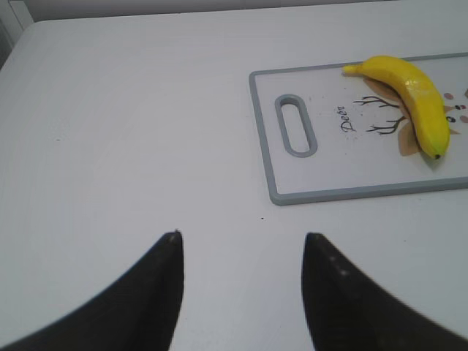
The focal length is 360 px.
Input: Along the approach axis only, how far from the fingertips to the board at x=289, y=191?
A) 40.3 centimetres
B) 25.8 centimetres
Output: B
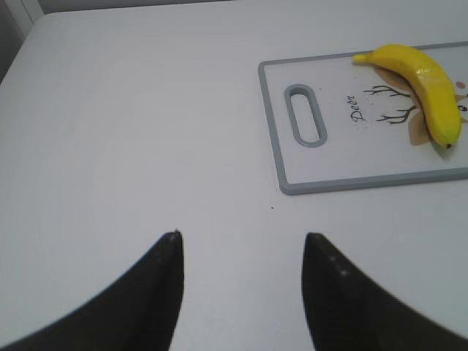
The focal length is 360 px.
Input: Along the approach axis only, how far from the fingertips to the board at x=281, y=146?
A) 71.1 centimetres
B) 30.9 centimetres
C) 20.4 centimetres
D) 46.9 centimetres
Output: B
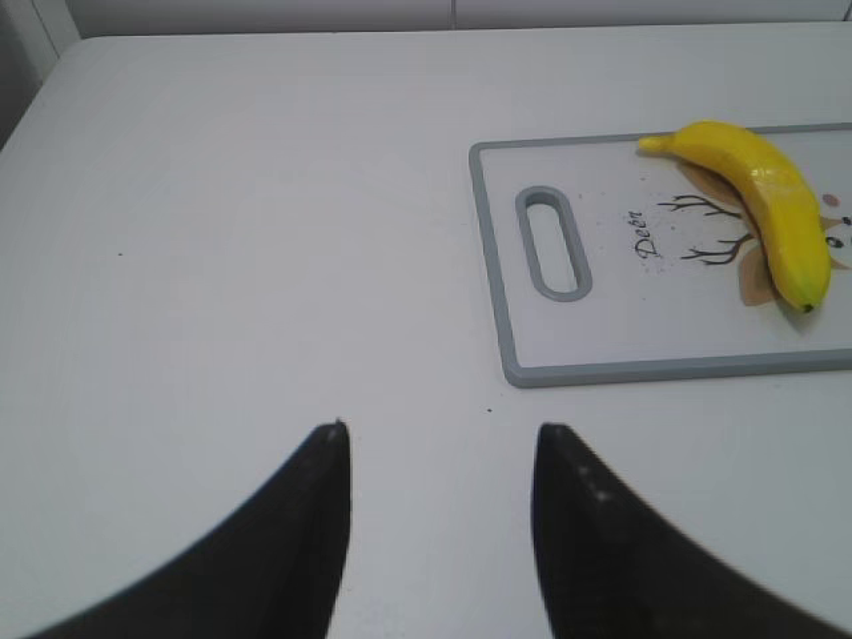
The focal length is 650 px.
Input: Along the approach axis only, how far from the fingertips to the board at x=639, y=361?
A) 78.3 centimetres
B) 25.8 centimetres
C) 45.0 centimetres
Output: B
